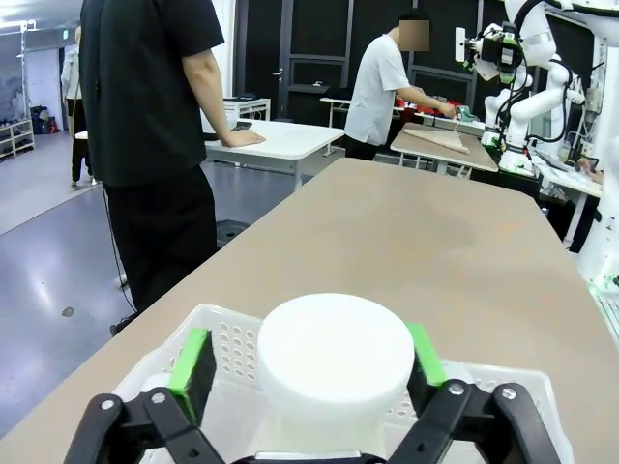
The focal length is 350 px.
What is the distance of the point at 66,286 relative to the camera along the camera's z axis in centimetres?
174.2

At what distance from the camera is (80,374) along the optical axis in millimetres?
263

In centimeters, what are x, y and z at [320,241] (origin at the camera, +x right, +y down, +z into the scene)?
(1.9, 0.5, 54.0)

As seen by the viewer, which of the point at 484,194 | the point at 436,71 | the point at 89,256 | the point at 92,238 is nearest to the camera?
the point at 484,194

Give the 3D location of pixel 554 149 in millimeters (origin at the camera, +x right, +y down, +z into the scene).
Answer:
(1931, -695, 2208)

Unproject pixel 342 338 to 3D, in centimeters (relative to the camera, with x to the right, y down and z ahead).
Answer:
(1.1, 3.1, 10.6)

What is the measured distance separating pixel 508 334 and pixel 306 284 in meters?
0.26

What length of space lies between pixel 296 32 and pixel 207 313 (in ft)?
17.91

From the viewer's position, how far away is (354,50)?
14.659ft

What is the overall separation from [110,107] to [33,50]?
7.05 m

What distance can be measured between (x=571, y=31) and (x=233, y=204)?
4853 mm

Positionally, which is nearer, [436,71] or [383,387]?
[383,387]

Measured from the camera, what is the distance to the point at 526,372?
20.8 centimetres

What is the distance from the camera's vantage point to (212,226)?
1.16m

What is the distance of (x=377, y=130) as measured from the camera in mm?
1961

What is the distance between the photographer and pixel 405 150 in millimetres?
1731

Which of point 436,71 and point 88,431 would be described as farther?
point 436,71

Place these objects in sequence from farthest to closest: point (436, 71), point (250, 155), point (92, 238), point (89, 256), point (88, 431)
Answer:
point (436, 71) > point (92, 238) > point (89, 256) > point (250, 155) > point (88, 431)

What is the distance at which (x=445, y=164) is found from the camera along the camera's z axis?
5.774ft

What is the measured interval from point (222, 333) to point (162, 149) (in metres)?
0.79

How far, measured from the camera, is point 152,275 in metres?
1.16

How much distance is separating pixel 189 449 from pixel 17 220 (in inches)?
141.98

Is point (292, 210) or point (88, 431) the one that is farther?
point (292, 210)
